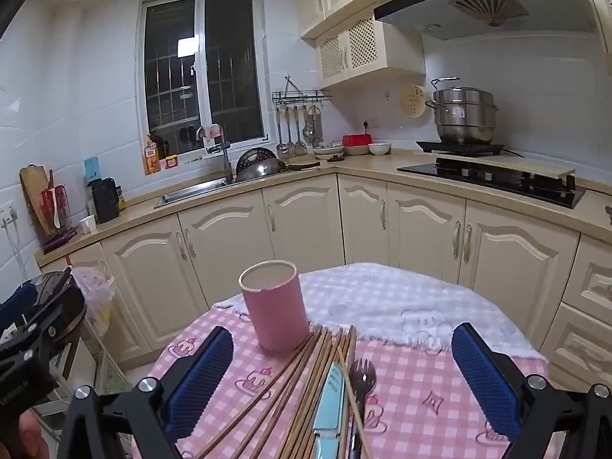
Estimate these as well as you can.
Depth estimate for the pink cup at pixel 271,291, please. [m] It's roughly 0.316 meters from the lens.
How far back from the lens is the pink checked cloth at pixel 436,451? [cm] About 20.2 centimeters.
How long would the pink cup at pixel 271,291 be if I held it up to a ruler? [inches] Somewhere around 5.2 inches.
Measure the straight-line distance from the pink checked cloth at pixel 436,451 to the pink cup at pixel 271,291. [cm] About 26.1 centimeters.
